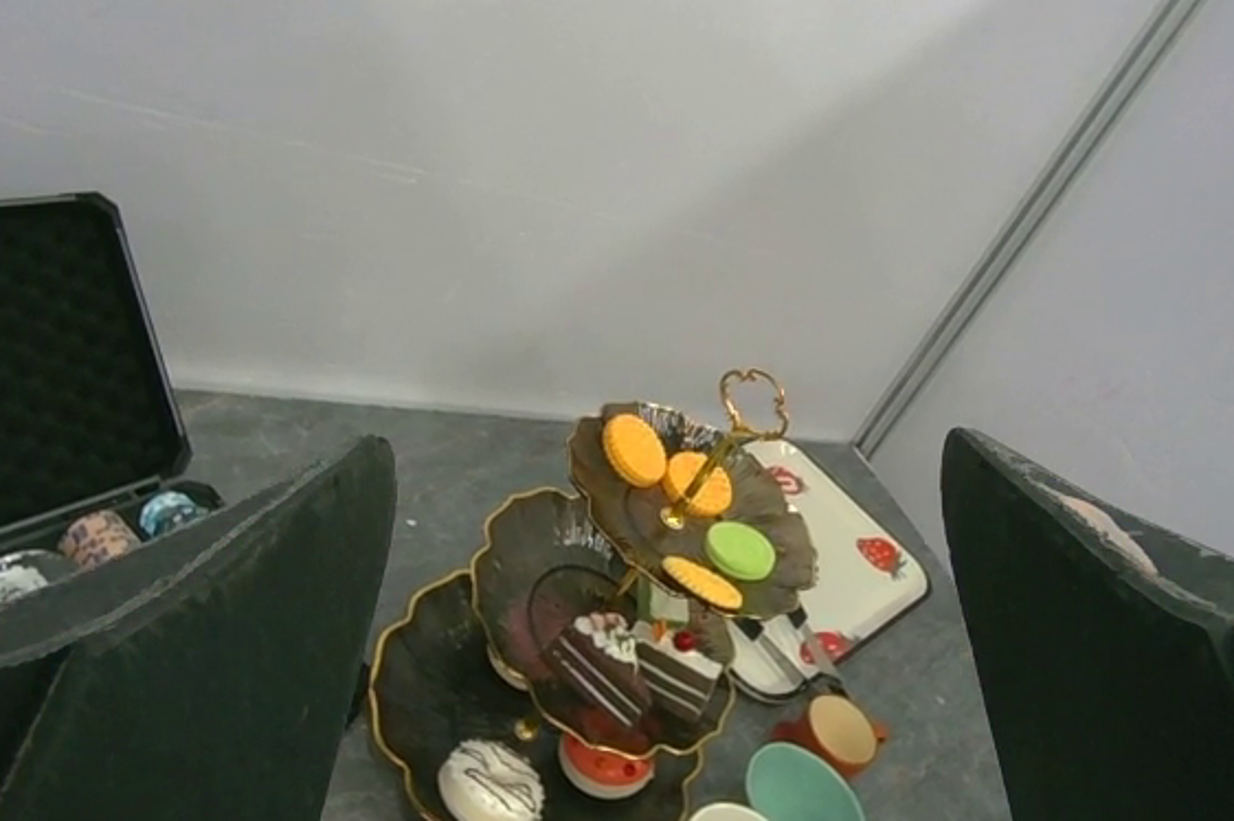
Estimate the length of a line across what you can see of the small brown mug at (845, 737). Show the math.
Actual size ≈ 7.1 cm
Endpoints: (800, 713), (877, 754)
Size in pixels = sqrt((877 - 800)^2 + (754 - 713)^2) = 87 px
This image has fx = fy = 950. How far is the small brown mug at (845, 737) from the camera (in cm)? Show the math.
Distance from the camera = focal length * actual size / size in pixels = 950 * 7.1 / 87 = 77.5 cm
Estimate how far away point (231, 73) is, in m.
0.705
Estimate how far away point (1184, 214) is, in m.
0.986
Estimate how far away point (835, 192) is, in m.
1.011
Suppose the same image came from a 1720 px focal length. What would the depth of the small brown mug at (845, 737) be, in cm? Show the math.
Distance from the camera = focal length * actual size / size in pixels = 1720 * 7.1 / 87 = 140.4 cm
